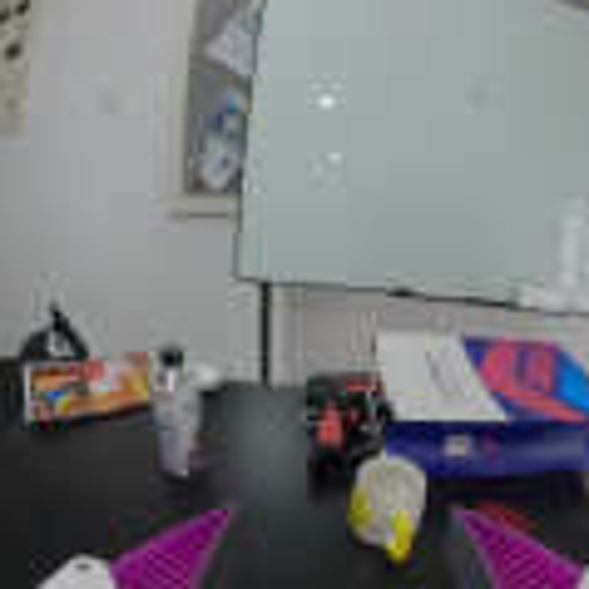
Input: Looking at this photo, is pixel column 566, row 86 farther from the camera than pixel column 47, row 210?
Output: nope
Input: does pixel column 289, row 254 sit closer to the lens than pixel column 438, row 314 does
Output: yep
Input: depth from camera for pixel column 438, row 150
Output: Somewhere near 947 millimeters.
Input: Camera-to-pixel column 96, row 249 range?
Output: 1588 millimeters, roughly.
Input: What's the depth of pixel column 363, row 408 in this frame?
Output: Close to 684 millimeters.
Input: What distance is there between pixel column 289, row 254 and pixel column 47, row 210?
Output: Around 1175 millimeters.
